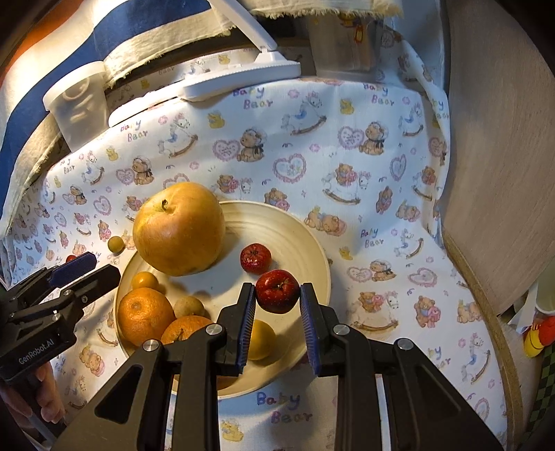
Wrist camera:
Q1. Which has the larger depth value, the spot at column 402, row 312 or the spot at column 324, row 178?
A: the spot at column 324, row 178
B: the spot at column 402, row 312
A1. A: the spot at column 324, row 178

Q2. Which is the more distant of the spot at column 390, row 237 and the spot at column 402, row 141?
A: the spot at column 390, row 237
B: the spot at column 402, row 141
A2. A: the spot at column 390, row 237

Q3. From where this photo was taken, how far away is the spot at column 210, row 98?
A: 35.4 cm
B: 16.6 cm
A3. B: 16.6 cm

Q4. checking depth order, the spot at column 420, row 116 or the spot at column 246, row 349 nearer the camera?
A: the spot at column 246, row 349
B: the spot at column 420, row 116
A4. A: the spot at column 246, row 349

